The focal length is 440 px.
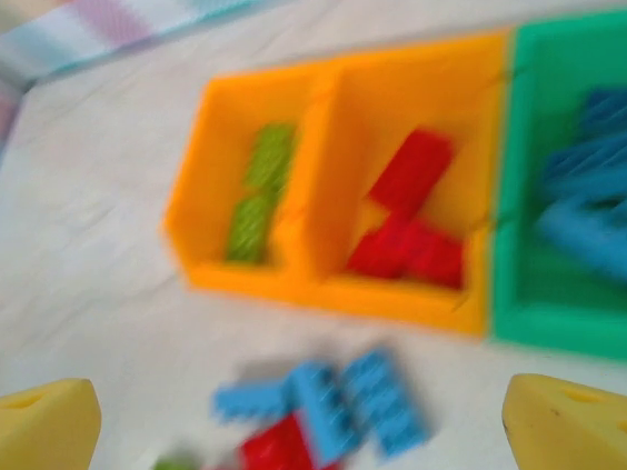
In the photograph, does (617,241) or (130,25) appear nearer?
(617,241)

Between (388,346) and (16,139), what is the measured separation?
0.704 metres

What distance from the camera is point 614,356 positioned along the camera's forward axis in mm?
229

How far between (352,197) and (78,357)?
13.60 inches

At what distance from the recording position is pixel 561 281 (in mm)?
274

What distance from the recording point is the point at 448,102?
31.8 cm

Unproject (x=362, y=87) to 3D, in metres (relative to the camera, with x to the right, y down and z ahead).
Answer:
(0.036, -0.109, 0.324)

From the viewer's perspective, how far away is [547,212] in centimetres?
26.0

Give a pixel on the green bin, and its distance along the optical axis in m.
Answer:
[576, 333], 0.230 m

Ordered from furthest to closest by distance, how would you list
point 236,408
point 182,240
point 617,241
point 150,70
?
point 150,70 → point 182,240 → point 236,408 → point 617,241

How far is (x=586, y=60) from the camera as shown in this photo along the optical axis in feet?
0.851

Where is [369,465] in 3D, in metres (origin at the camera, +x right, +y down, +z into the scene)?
(0.038, 0.154, 0.293)

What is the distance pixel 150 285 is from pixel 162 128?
7.71 inches

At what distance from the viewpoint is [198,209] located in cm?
36.8

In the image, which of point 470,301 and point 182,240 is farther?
point 182,240

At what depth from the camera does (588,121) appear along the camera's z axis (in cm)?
27.5

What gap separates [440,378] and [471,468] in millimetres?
54

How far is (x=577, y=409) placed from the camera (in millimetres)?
74
